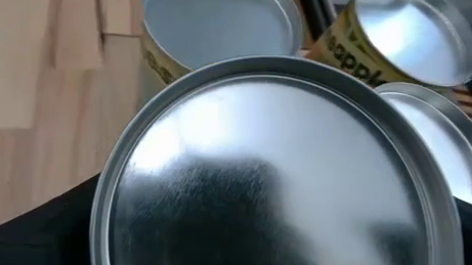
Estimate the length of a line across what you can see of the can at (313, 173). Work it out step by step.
True size ≈ 7.5 cm
Endpoints: (101, 173), (442, 173)
Size in the image = 442 - 101 = 341 px
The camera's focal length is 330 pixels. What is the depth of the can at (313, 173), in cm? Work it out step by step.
Depth = focal length * true size / size in the image = 330 * 7.5 / 341 = 7.3 cm
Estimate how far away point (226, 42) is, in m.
0.13
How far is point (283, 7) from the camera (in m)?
0.14
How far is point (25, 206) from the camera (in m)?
0.22
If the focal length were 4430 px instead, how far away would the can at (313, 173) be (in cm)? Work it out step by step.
Depth = focal length * true size / size in the image = 4430 * 7.5 / 341 = 97.4 cm
